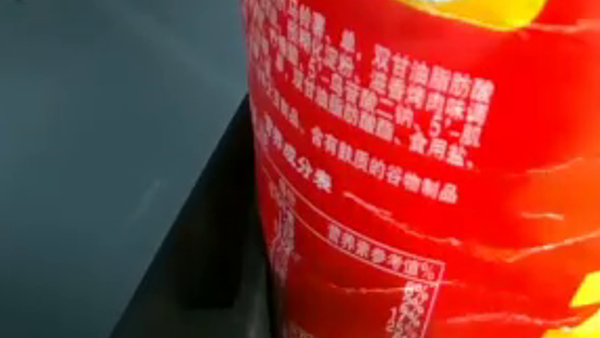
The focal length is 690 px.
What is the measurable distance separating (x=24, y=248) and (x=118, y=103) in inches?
2.76

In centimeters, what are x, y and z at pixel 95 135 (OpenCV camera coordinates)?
(-7.7, -1.3, 26.8)

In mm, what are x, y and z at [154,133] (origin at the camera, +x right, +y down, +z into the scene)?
(-56, -14, 272)

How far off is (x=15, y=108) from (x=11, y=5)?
0.178ft

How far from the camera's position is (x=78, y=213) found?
0.807 feet

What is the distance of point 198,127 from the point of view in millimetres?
276

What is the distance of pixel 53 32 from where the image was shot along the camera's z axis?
298 millimetres

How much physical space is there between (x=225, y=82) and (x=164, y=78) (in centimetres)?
2.5

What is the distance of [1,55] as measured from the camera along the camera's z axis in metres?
0.286

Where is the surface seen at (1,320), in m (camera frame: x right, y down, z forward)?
(-0.091, 0.046, 0.221)

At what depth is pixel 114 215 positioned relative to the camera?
0.811 ft

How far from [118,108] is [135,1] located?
0.215 ft

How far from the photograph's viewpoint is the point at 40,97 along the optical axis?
0.906ft

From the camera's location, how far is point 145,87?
0.939 feet

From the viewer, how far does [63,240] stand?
0.239m

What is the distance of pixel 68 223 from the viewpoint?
0.243 metres
